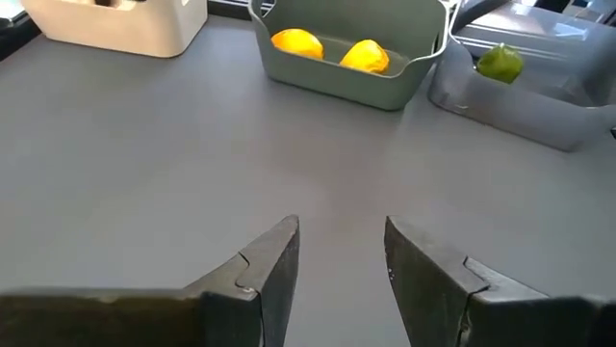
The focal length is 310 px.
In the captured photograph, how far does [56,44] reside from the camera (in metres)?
0.378

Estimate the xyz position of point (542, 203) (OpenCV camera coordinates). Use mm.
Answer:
(221, 26, 295)

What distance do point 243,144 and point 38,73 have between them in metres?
0.254

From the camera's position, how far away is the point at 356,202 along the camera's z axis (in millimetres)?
276

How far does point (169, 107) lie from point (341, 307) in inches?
10.31

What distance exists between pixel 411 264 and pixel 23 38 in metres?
0.509

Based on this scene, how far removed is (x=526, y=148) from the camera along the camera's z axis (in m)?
0.339

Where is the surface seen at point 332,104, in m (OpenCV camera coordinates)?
(0.025, -0.082, 0.353)

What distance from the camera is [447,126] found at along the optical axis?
1.146 feet

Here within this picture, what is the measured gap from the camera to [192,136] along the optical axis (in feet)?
1.008

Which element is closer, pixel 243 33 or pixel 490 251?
pixel 490 251

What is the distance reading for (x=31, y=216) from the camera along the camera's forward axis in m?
0.242

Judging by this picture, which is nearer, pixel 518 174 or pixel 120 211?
pixel 120 211

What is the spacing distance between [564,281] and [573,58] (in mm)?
321

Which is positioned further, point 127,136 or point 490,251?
point 127,136

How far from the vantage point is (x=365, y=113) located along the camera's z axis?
1.145 feet

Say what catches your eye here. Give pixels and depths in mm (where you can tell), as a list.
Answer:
- see-through grey basket (539, 120)
- grey-green basket (385, 92): 327 mm

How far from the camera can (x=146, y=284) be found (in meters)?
0.219
